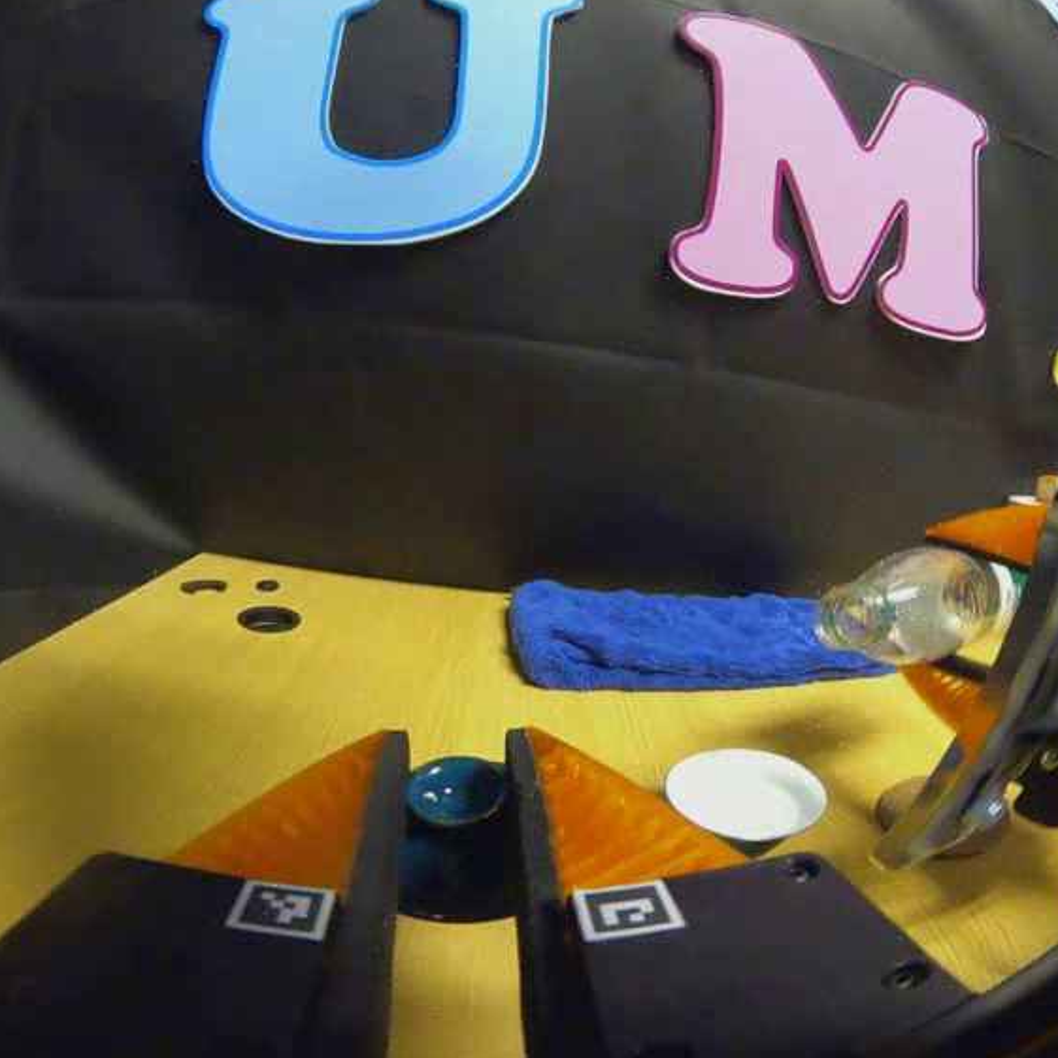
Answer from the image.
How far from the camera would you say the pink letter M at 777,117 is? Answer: 38.1 cm
